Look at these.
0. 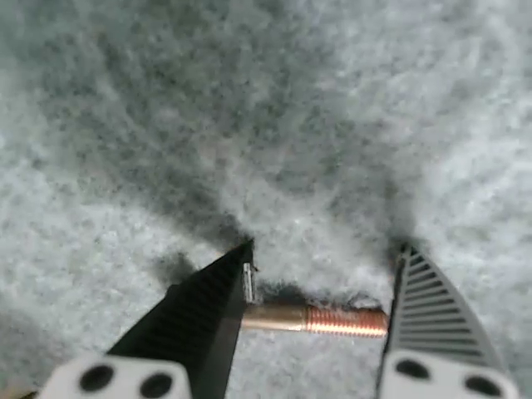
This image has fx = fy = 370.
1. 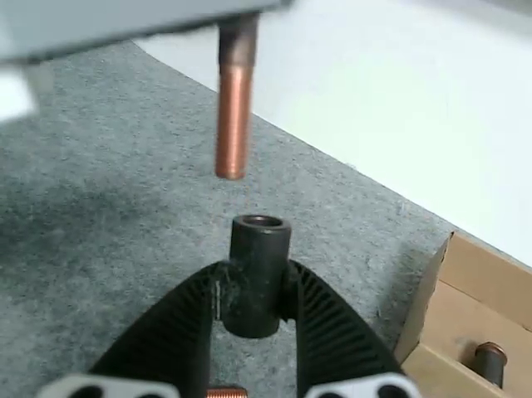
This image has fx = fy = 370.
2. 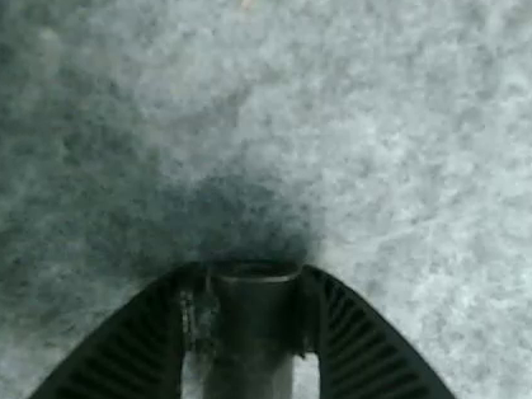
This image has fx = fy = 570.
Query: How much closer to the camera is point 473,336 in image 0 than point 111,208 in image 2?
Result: 0.028 m.
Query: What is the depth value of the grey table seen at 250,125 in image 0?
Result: Approx. 0.093 m.
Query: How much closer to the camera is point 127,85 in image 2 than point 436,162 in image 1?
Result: 0.333 m.
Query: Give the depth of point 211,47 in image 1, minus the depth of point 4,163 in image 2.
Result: 0.452 m.
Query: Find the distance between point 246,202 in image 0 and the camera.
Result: Approx. 0.105 m.
